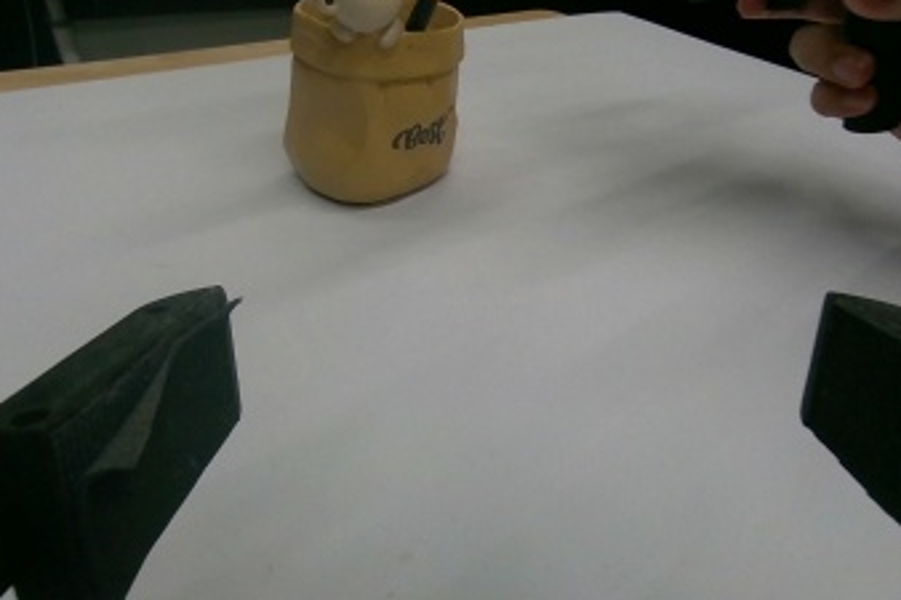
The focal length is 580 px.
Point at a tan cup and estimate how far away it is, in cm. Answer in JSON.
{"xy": [371, 97], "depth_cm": 24.2}
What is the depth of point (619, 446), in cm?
18.0
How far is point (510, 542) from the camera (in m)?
0.151
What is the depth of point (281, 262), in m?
0.234
